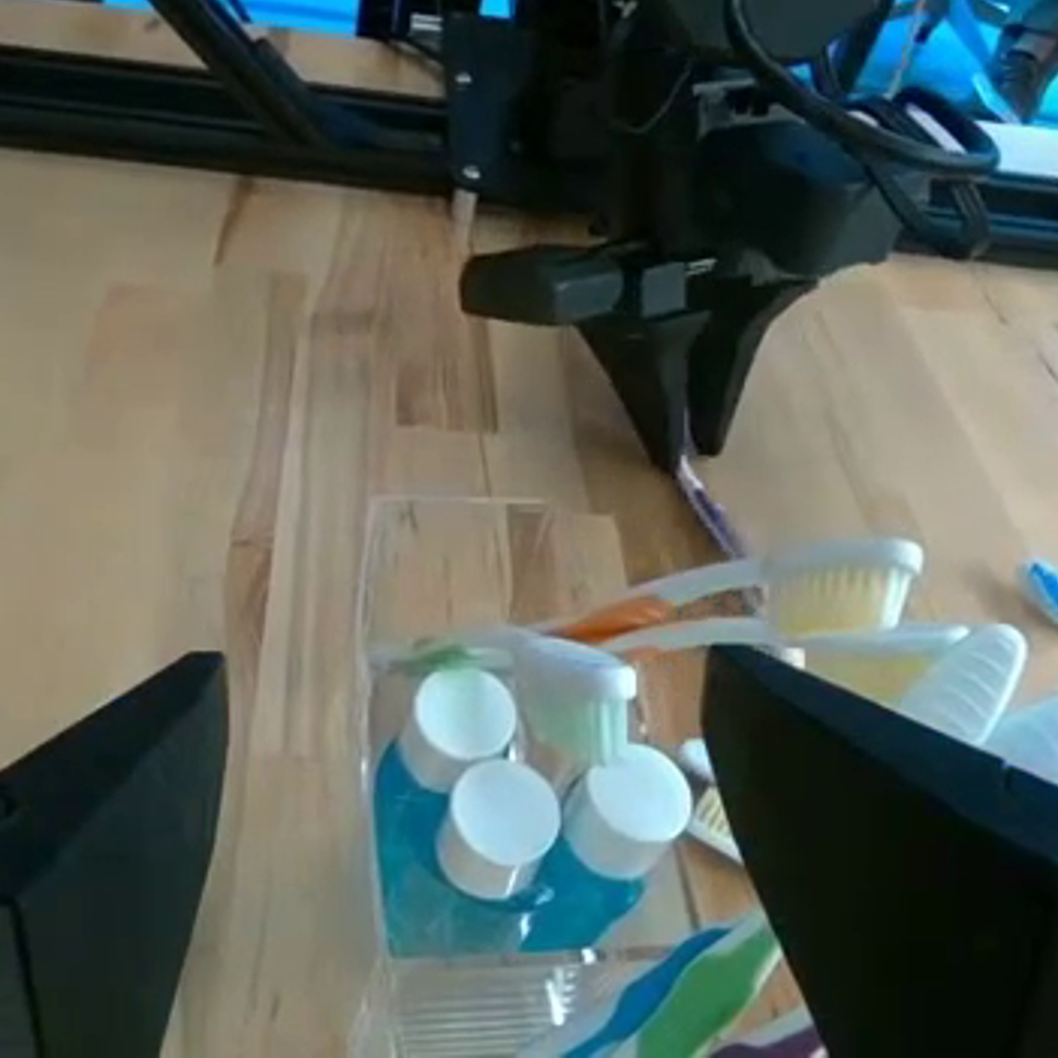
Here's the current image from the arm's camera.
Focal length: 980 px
**Question:** Robot gripper fingers open to 1.9 in: is the white cap at (501,821) too wide to fit between them?
**Answer:** nope

**Question:** Is the width of the white-capped blue bottle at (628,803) shorter than 2 in?
**Answer:** yep

**Question:** So if the white-capped blue bottle at (628,803) were to go to where the white cap at (501,821) is, what's that move in the camera's left/right, up/down and forward/back? Roughly is fine.
**Answer:** left 1 in; down 0 in; back 0 in

